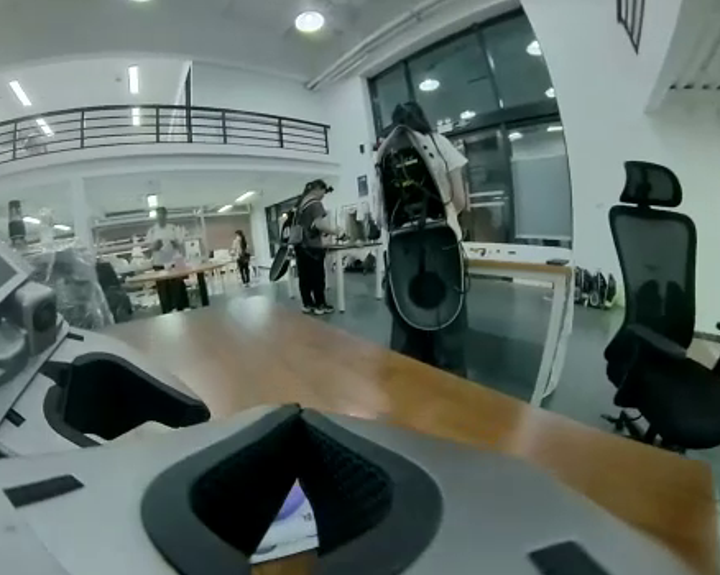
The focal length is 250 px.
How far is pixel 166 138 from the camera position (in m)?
3.15

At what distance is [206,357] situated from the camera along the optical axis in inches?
14.93

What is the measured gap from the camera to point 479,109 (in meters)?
3.41

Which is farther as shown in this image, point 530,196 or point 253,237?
point 253,237

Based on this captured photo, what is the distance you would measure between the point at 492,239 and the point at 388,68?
3.79m

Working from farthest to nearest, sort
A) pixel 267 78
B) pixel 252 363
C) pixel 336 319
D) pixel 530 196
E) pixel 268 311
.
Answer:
pixel 267 78
pixel 530 196
pixel 336 319
pixel 268 311
pixel 252 363

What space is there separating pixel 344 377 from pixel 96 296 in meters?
1.31

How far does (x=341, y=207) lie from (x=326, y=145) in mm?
1499

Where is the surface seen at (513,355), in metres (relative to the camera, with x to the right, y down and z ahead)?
(1.218, 0.520, 1.851)

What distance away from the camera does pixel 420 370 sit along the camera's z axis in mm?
354

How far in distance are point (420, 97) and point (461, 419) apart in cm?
522.2

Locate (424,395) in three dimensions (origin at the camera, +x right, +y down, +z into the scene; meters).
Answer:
(0.084, 0.132, 0.300)

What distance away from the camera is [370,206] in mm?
4715

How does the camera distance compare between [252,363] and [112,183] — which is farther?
[112,183]

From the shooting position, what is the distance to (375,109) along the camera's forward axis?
4552 mm

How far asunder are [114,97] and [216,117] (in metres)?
3.64

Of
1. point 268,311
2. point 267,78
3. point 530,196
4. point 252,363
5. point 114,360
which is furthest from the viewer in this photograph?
point 267,78

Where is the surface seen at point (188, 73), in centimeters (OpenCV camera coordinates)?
(-311.8, -433.2, 321.7)

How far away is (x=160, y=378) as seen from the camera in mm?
130

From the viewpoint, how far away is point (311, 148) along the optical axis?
16.196ft

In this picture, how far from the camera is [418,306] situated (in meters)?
1.07

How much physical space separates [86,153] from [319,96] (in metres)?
4.96

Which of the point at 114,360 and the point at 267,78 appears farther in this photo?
the point at 267,78
